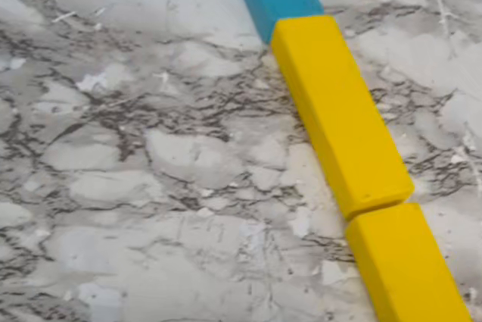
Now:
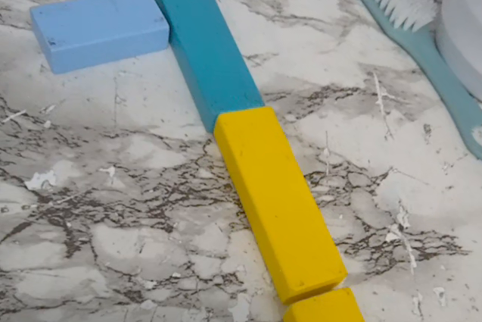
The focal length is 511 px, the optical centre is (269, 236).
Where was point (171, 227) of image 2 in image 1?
[227, 136]
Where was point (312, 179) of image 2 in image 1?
[374, 96]
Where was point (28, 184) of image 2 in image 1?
[79, 85]
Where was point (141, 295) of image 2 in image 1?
[198, 203]
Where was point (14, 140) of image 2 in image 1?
[64, 41]
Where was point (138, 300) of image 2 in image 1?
[194, 207]
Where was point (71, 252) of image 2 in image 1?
[125, 156]
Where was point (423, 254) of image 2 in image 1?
out of view
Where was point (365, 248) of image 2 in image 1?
[429, 168]
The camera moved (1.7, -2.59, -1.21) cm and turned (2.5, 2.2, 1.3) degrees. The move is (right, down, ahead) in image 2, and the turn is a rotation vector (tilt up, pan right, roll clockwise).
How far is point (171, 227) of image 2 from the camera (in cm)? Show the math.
Same point in image 1: (227, 136)
Lens distortion: small, but non-square pixels can throw off triangulation
Estimated depth ≈ 22.9 cm
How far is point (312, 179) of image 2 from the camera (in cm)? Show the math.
Same point in image 1: (374, 96)
Lens distortion: small, but non-square pixels can throw off triangulation
Estimated depth ≈ 26.2 cm
